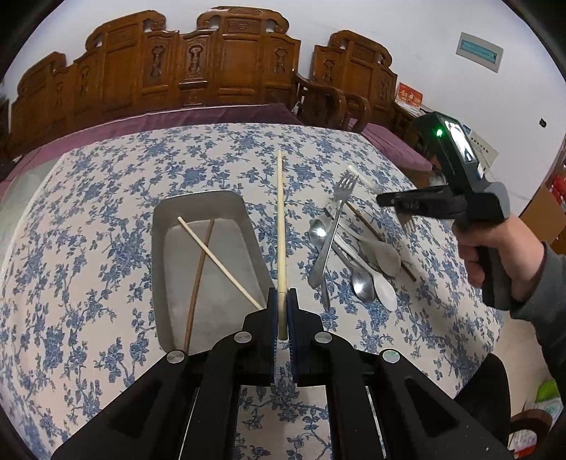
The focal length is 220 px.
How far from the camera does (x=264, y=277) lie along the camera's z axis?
25.9cm

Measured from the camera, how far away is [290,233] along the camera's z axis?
33.6 centimetres

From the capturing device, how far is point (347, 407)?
4.7cm

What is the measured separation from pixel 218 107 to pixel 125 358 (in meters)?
1.166

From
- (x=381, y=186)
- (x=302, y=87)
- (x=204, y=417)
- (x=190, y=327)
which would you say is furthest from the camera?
(x=302, y=87)

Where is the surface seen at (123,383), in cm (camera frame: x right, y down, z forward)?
(-17.4, 15.7, 15.1)

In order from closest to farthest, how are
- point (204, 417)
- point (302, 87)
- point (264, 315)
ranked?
point (204, 417)
point (264, 315)
point (302, 87)

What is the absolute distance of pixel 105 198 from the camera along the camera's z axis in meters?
0.310

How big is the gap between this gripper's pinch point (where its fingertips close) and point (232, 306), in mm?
134

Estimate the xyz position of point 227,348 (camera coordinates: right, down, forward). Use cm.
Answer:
(-2.1, 4.1, 7.4)

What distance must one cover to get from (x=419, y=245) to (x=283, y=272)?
14.63 inches

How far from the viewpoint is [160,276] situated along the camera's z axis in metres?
0.225

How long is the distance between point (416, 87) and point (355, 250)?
1.845 m

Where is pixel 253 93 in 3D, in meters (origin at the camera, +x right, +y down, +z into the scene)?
(-0.165, -0.846, 1.033)

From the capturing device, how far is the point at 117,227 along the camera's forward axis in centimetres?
27.5

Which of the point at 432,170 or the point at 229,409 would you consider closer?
the point at 229,409

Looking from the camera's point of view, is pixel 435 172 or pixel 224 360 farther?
pixel 435 172

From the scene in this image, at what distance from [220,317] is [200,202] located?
0.161m

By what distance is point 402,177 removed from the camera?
0.568 m

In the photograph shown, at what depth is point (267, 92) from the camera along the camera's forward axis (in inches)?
41.37

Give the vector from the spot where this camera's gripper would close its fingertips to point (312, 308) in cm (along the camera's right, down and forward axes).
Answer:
(3.8, 5.0, 13.3)

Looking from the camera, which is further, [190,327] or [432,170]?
[432,170]

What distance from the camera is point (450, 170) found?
0.148m

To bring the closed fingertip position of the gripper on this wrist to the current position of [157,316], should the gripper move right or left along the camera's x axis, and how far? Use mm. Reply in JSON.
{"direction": "left", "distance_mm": 118}

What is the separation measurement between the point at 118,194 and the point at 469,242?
21.16 inches

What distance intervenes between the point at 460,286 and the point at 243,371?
0.472m

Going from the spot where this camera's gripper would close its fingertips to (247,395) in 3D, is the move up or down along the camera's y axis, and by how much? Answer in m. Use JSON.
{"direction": "down", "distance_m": 0.125}
